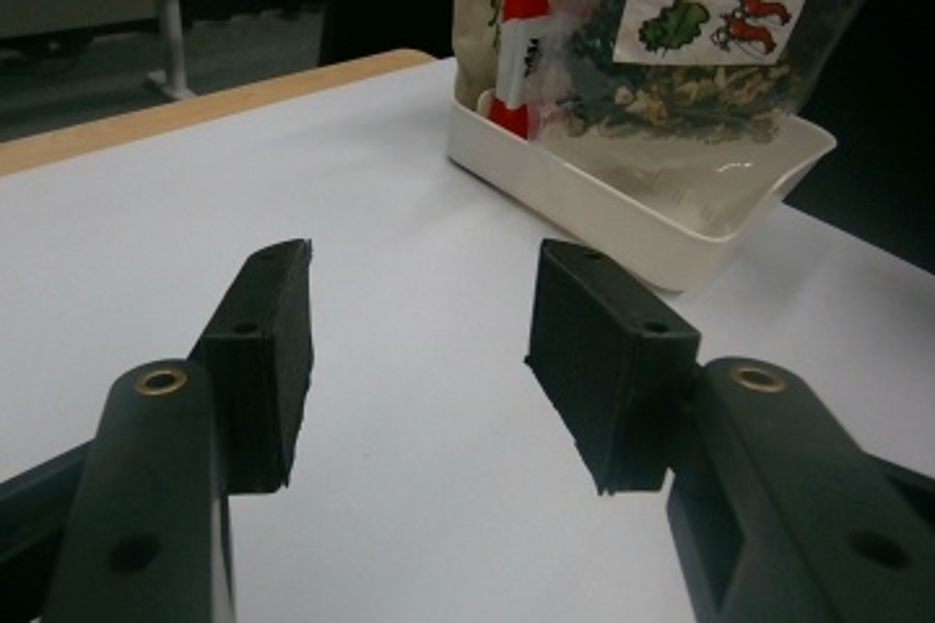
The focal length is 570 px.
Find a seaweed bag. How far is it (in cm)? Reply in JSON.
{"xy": [694, 71], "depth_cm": 35.3}
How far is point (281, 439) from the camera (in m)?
0.084
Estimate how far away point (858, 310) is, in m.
0.398
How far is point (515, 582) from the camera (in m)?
0.223
